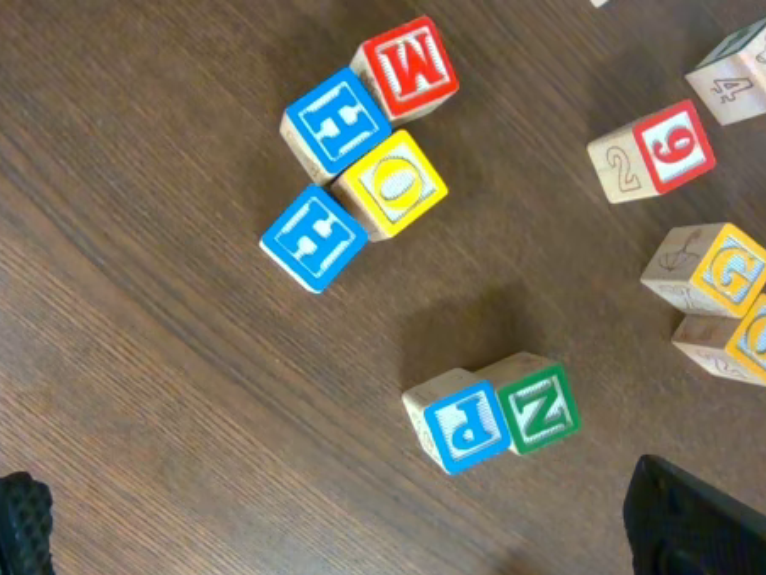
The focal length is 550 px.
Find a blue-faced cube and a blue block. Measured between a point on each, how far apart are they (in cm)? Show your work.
Blue-faced cube: pixel (314, 238), depth ≈ 20.5 cm
Blue block: pixel (465, 418), depth ≈ 21.7 cm
Offset in the image plane ≈ 9.1 cm
Depth offset = 21.7 - 20.5 = 1.2 cm
Total distance = √(offset in the image plane² + depth offset²) = √(9.1² + 1.2²) = 9.2 cm
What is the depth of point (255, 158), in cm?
23.0
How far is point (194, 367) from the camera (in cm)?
23.1
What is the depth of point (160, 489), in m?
0.23
